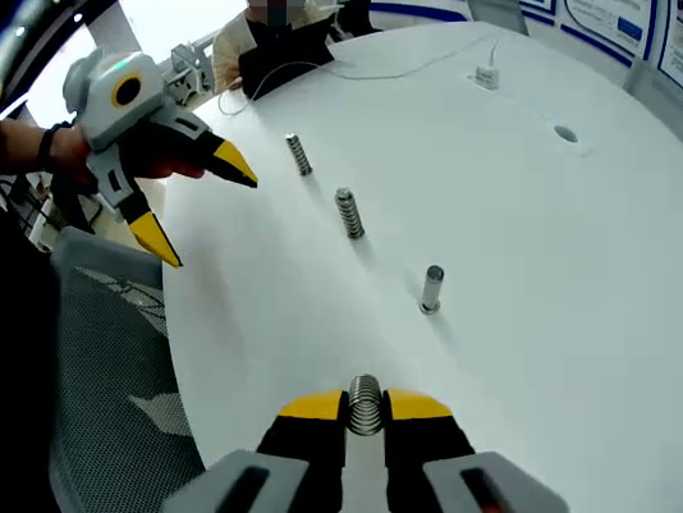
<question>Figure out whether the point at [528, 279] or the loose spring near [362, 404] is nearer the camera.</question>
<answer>Of the loose spring near [362, 404] and the point at [528, 279], nearest the camera position is the loose spring near [362, 404].</answer>
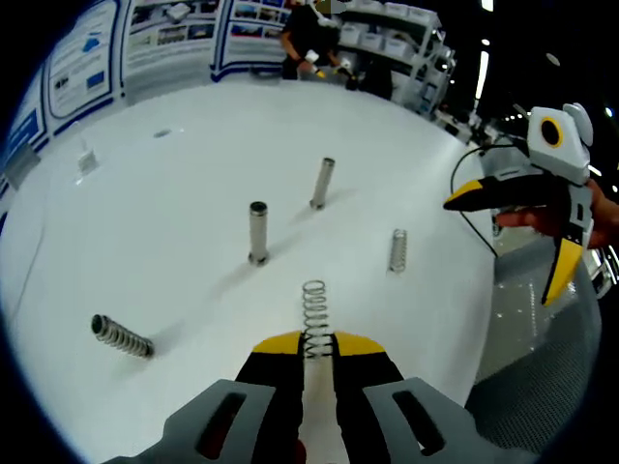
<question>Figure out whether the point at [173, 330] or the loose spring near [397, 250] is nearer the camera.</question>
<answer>Of the loose spring near [397, 250] and the point at [173, 330], nearest the camera position is the point at [173, 330].</answer>
